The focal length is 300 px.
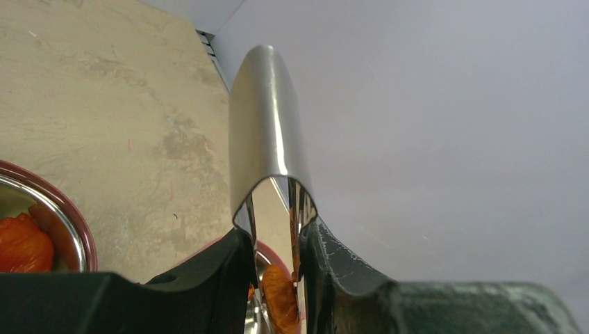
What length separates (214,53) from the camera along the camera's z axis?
654mm

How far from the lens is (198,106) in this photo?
19.54 inches

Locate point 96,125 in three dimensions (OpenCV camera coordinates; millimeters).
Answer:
(-233, -49, 343)

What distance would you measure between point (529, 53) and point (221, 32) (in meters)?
0.575

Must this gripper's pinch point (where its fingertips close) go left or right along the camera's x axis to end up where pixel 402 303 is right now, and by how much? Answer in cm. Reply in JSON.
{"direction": "right", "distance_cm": 1.9}

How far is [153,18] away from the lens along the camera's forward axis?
0.525 metres

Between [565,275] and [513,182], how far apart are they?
0.132 m

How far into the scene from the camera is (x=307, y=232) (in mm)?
115

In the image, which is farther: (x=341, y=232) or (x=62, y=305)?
(x=341, y=232)

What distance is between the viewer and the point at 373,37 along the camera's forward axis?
495mm

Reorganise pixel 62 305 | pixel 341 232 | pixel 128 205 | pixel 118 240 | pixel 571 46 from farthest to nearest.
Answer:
pixel 341 232 → pixel 571 46 → pixel 128 205 → pixel 118 240 → pixel 62 305

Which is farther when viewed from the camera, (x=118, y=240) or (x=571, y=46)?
(x=571, y=46)

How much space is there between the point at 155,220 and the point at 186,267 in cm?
28.7

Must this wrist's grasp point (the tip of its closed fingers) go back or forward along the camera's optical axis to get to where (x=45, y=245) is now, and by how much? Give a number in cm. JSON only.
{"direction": "forward", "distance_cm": 4.6}

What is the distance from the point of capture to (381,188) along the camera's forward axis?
0.503 m

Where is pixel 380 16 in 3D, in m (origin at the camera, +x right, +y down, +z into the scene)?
(0.134, -0.248, 0.487)

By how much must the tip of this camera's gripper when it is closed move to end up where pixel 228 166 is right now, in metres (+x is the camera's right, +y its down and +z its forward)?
(-0.104, -0.027, 0.327)

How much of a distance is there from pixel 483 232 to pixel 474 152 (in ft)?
0.385

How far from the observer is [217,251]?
0.310 feet

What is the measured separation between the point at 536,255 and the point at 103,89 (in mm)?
607

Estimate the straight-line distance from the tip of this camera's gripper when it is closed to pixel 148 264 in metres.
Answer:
0.230

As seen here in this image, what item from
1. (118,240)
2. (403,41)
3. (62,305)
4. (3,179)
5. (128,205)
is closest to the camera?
(62,305)

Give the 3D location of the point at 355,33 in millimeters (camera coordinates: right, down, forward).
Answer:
(99, -231, 511)

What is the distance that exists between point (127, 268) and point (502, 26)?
540 millimetres

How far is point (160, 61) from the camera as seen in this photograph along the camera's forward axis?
0.482m

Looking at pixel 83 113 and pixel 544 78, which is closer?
pixel 83 113

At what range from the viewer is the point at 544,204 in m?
0.391
